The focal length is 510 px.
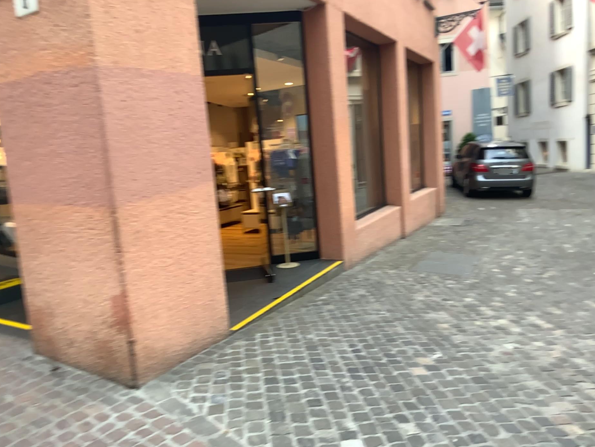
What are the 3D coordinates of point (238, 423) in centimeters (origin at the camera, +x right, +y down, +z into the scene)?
(-30, 100, 256)

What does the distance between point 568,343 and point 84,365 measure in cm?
335

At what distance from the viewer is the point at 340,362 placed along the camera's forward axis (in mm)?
3292

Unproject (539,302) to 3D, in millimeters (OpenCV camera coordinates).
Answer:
(2255, 734, 4764)

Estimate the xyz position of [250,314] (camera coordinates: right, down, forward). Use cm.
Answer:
(-39, 76, 424)

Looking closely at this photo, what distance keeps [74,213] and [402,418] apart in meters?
2.17

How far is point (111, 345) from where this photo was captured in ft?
9.89

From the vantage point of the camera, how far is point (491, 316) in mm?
4325

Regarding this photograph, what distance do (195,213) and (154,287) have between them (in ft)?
2.07

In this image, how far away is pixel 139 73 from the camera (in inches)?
119

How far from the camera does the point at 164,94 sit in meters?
3.21

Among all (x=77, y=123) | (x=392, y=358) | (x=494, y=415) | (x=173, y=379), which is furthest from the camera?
(x=392, y=358)

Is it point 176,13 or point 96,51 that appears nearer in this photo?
point 96,51

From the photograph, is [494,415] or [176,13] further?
[176,13]

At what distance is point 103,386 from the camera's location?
9.76 ft

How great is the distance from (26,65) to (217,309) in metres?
1.99

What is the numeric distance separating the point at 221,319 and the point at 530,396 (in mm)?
2077

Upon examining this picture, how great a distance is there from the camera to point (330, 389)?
292 centimetres

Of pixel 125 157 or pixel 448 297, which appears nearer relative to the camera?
pixel 125 157

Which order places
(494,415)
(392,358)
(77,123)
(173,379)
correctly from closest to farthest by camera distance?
1. (494,415)
2. (77,123)
3. (173,379)
4. (392,358)

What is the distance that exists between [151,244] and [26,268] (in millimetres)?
950

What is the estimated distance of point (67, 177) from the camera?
9.73 feet

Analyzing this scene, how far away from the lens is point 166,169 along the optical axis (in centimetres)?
325
